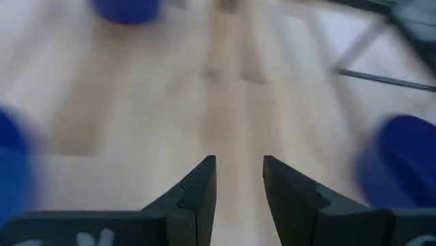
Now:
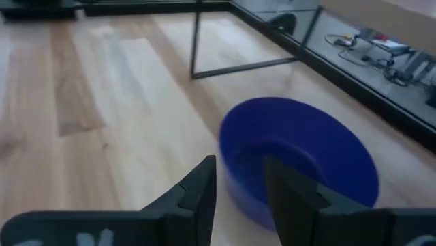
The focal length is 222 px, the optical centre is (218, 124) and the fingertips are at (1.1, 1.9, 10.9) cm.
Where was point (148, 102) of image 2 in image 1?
[302, 79]
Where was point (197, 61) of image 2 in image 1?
[348, 59]
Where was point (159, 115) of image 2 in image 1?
[309, 94]
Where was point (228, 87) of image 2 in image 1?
[368, 93]
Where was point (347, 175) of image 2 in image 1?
out of view
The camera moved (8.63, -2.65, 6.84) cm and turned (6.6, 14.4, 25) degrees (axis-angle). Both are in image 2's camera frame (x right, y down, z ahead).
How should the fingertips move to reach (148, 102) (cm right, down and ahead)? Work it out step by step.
Same point in image 1: (302, 79)
Lens distortion: small
Corrected for the turn = (302, 79) rotated by (-6.6, -14.4, -25) degrees = (224, 89)
Shift in x = 224 - 148 = 76 px
Pixels from centre = 224 - 218 = 6 px
Depth = (focal length * move right - pixels from centre * move ahead) / shift = (222 * 8.63 - 6 * 6.84) / 76 = (1915.86 - 41.04) / 76 = 1874.82 / 76 = 24.7 cm
Right of the camera = (x - centre x) * depth / focal length = (148 - 218) * 24.7 / 222 = -7.8 cm
Down from the camera = (y - centre y) * depth / focal length = (102 - 124) * 24.7 / 222 = -2.4 cm
From the fingertips = (right, down, depth) - fingertips = (-7.8, -2.4, 24.7) - (1.1, 1.9, 10.9) = (-8.9, -4.3, 13.8) cm
Would the fingertips close on that exact spot? no
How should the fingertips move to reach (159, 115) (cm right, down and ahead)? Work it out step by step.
Same point in image 1: (309, 94)
Lens distortion: small
Corrected for the turn = (309, 94) rotated by (-6.6, -14.4, -25) degrees = (236, 99)
Shift in x = 236 - 159 = 77 px
Pixels from centre = 236 - 218 = 18 px
Depth = (focal length * move right - pixels from centre * move ahead) / shift = (222 * 8.63 - 18 * 6.84) / 77 = (1915.86 - 123.12) / 77 = 1792.74 / 77 = 23.3 cm
Right of the camera = (x - centre x) * depth / focal length = (159 - 218) * 23.3 / 222 = -6.2 cm
Down from the camera = (y - centre y) * depth / focal length = (115 - 124) * 23.3 / 222 = -0.9 cm
From the fingertips = (right, down, depth) - fingertips = (-6.2, -0.9, 23.3) - (1.1, 1.9, 10.9) = (-7.3, -2.8, 12.4) cm
Would the fingertips close on that exact spot? no
